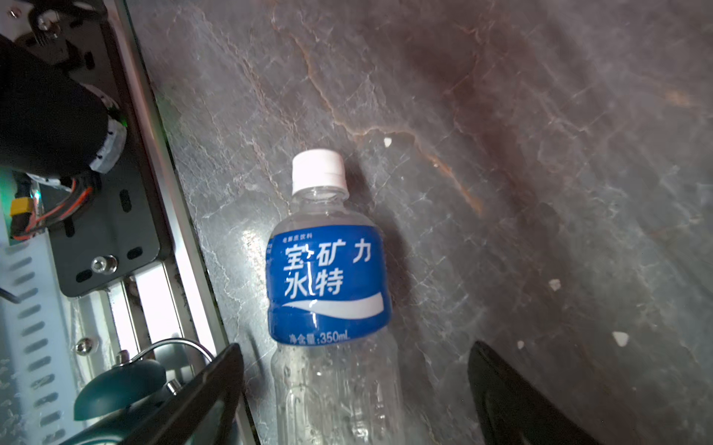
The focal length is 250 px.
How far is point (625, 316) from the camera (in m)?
0.160
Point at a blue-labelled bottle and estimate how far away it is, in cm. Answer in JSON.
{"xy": [315, 317], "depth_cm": 10.3}
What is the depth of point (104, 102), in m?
0.169
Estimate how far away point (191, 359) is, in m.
0.162
